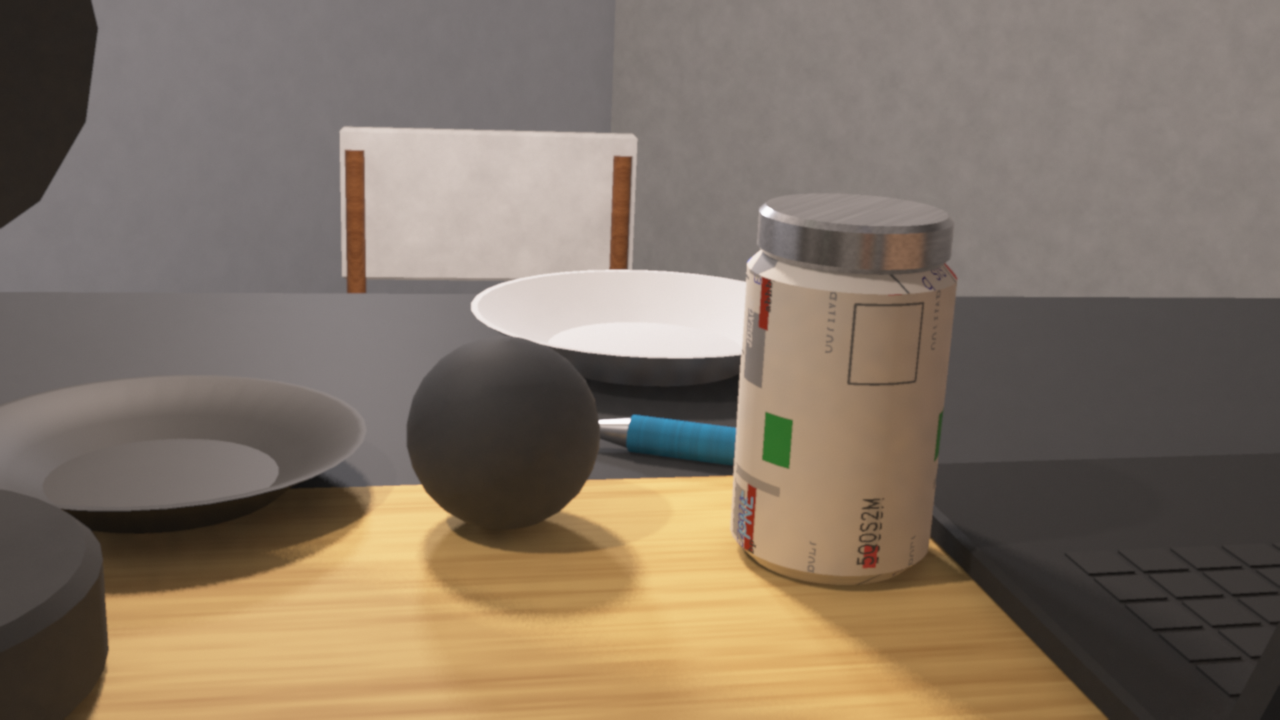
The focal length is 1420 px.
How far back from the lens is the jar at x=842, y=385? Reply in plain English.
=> The z-distance from the camera to the jar at x=842, y=385 is 43.6 cm.
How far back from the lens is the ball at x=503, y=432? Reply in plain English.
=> The z-distance from the camera to the ball at x=503, y=432 is 45.7 cm.
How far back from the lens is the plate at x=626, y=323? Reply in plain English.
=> The z-distance from the camera to the plate at x=626, y=323 is 75.7 cm.
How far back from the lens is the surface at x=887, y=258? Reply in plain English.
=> The z-distance from the camera to the surface at x=887, y=258 is 42.8 cm.
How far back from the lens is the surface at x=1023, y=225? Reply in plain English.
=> The z-distance from the camera to the surface at x=1023, y=225 is 360.8 cm.
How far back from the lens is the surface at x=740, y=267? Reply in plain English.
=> The z-distance from the camera to the surface at x=740, y=267 is 415.6 cm.
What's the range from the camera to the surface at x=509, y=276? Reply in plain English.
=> The camera is separated from the surface at x=509, y=276 by 206.8 cm.
